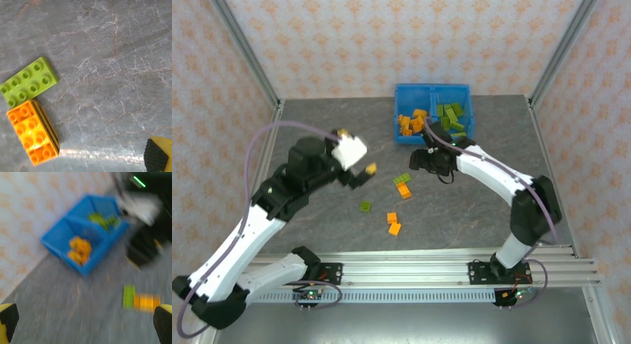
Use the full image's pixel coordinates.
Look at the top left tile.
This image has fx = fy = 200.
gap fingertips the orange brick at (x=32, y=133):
4.9 in
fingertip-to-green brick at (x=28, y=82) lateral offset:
Left 1.6 in
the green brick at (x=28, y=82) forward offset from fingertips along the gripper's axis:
4.6 in
